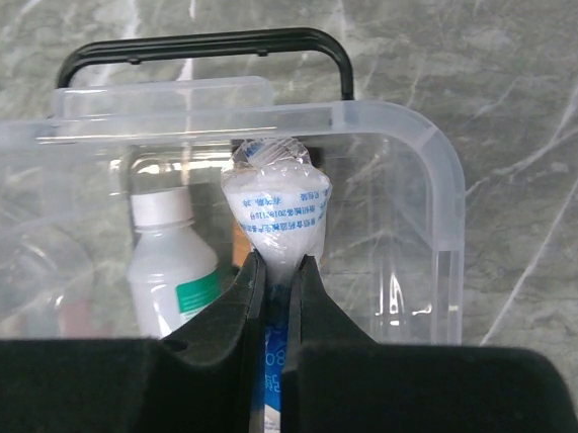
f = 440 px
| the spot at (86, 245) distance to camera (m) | 0.26 |
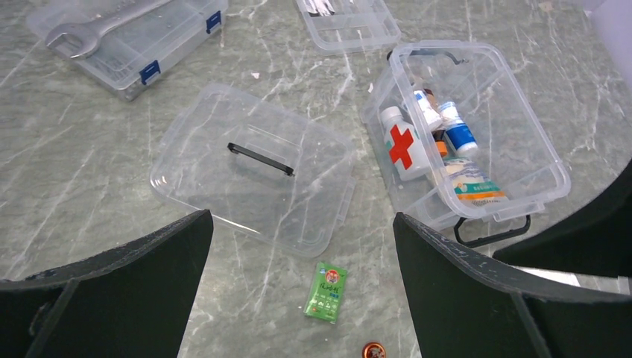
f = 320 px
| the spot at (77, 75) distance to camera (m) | 0.40 |
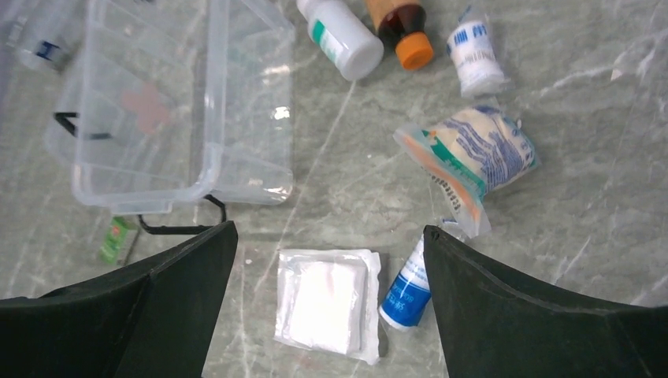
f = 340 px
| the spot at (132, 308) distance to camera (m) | 0.08 |
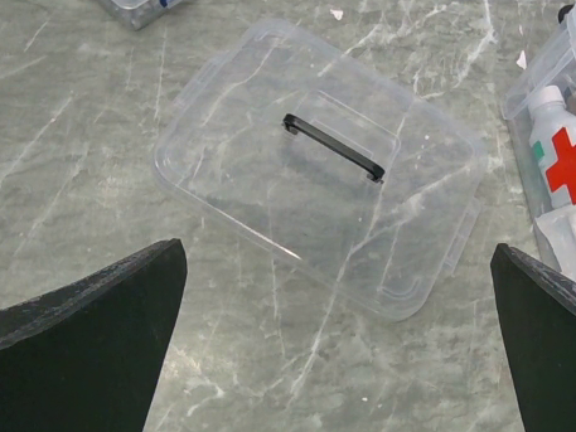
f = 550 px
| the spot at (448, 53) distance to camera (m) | 0.47 |
